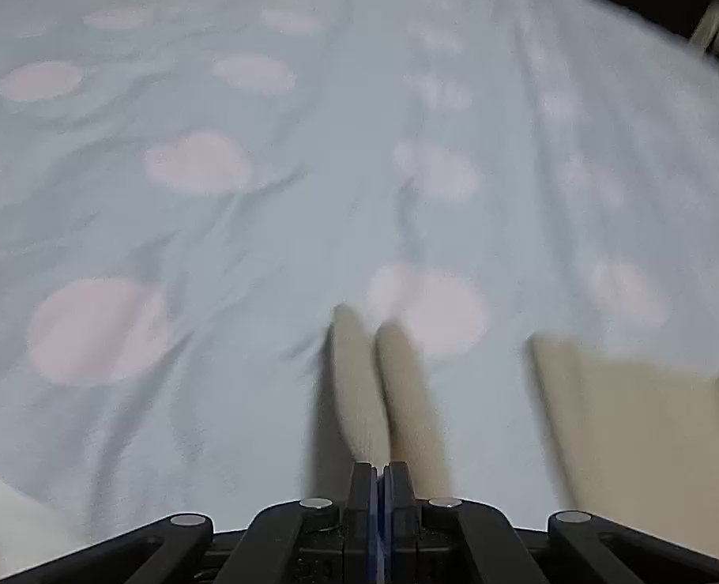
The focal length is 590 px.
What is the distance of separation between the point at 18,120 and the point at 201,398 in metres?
0.242

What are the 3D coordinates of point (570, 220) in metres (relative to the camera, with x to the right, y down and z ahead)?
(0.157, -0.055, 0.415)

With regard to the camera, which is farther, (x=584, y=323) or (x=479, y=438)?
(x=584, y=323)

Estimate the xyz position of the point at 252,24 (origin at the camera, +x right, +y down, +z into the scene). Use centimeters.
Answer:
(-10.1, -25.0, 49.8)

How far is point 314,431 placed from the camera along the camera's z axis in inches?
9.40

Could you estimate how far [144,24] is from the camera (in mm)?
453

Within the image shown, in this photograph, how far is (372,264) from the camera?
31.9cm

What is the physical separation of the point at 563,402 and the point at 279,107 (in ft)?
0.918

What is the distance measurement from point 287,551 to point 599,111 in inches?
25.08

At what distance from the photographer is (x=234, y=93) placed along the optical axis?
1.323 ft

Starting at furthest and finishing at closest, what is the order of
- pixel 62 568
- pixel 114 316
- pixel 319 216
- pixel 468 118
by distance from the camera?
1. pixel 468 118
2. pixel 319 216
3. pixel 114 316
4. pixel 62 568

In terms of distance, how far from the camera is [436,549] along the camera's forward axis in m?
0.094

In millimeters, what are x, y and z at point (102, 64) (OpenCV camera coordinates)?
(-197, -177, 393)

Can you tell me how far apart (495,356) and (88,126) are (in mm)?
287

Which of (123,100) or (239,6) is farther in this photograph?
(239,6)

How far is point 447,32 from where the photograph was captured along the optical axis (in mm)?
618

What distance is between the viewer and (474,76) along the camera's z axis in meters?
0.549

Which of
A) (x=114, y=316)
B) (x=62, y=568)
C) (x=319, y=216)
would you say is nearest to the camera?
(x=62, y=568)

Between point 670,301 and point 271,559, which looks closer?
point 271,559

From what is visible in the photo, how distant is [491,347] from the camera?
30.2 centimetres

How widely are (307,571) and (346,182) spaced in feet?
0.976

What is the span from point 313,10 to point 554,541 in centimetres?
58.6

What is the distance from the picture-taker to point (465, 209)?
381 millimetres
